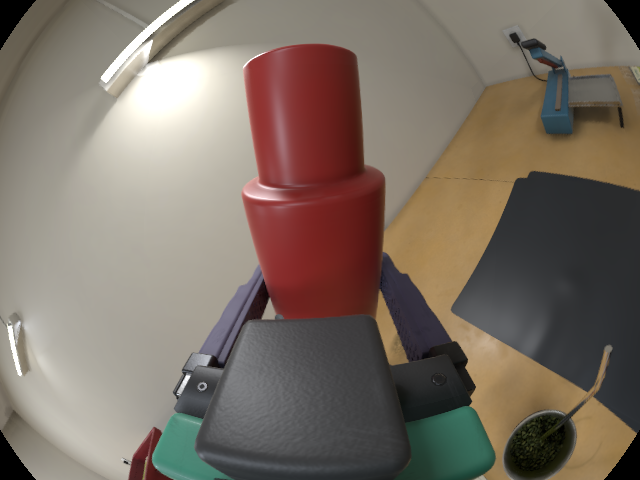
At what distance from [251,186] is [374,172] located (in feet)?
0.202

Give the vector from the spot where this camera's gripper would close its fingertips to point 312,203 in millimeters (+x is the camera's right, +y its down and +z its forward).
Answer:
(-5, -34, -85)

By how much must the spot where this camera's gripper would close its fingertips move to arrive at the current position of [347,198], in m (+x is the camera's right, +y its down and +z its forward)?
(0.008, -0.036, -0.083)

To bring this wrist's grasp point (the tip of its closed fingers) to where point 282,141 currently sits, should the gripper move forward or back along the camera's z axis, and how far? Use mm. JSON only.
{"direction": "back", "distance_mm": 86}

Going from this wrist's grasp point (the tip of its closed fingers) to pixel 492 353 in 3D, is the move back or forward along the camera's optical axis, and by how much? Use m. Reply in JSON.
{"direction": "forward", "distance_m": 0.070}

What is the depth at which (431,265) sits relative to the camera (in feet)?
1.497

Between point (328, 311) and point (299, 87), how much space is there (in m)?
0.104

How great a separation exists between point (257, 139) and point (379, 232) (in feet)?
0.234

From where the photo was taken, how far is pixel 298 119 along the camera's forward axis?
76mm

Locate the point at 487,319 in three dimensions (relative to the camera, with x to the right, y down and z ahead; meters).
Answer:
(0.275, 0.130, 0.280)

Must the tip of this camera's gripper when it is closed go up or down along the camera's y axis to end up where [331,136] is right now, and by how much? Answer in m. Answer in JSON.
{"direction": "up", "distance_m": 0.060}

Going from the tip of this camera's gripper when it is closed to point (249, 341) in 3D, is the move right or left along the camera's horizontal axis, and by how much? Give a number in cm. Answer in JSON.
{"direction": "left", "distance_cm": 1.7}

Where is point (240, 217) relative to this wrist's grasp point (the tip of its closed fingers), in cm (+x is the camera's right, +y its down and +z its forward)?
(-21.5, -8.0, 40.4)

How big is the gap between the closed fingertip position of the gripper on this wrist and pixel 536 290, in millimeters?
350

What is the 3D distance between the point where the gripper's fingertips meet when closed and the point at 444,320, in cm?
31.5

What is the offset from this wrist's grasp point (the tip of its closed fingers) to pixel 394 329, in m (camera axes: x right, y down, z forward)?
(0.153, 0.167, 0.258)

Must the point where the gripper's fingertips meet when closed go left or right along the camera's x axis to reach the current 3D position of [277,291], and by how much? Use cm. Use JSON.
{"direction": "left", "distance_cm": 2.5}

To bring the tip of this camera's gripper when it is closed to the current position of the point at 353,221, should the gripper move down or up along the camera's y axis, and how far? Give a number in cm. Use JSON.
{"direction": "up", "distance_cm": 2.8}

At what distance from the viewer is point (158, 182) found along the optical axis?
483mm

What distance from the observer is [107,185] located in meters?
0.429
